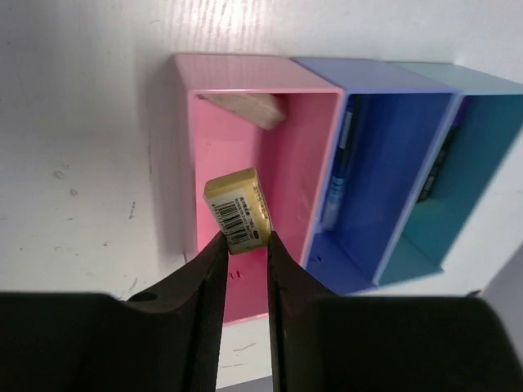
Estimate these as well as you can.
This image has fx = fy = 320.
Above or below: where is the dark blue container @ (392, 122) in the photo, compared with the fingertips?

Above.

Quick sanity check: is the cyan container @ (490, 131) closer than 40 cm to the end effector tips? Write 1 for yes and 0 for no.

1

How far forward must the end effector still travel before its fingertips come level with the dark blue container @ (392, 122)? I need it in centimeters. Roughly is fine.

11 cm.

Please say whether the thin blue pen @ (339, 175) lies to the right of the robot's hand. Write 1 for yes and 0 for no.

1

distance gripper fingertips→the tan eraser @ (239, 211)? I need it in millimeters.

22 mm.

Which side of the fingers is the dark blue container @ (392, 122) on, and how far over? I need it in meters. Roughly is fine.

Right 0.10 m.

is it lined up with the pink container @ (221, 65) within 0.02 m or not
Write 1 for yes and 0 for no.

0

